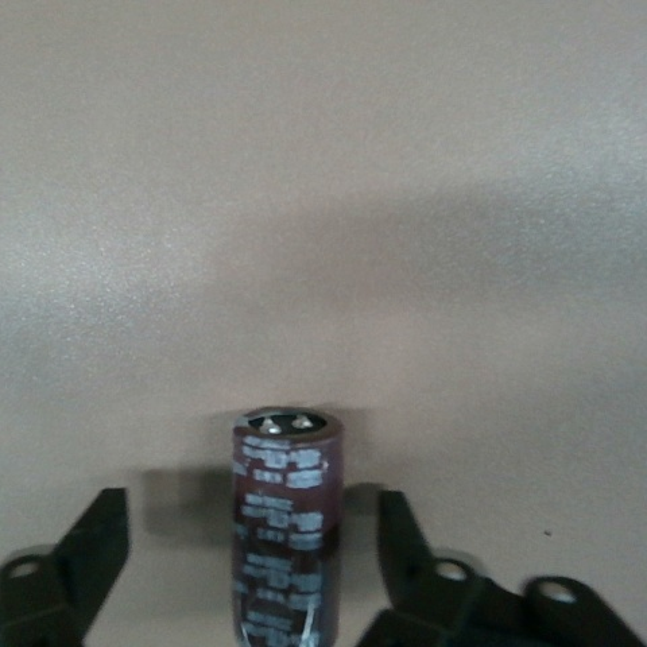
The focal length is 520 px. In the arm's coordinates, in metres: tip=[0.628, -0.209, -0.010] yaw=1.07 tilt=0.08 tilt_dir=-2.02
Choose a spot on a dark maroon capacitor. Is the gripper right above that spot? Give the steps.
Dark maroon capacitor: at (286, 512)
Going straight down, the gripper lands at: (251, 526)
Offset right in the image ≈ 0.014 m
Offset up in the image ≈ 0.020 m
Image right, in the arm's axes = (cos(yaw), sin(yaw)) = (cos(1.07), sin(1.07)) = (0.480, 0.877)
Image up, in the arm's axes = (-sin(yaw), cos(yaw)) = (-0.877, 0.480)
Move = offset right × image right + offset up × image up = 0.014 × (0.480, 0.877) + 0.020 × (-0.877, 0.480) = (-0.011, 0.022) m
New position = tip + move = (0.628, -0.209) + (-0.011, 0.022) = (0.617, -0.187) m
Distance to move = √((-0.011)² + 0.022²) = 0.025 m
Lined up (within 0.02 m)? 0.025 ≥ 0.02, so no
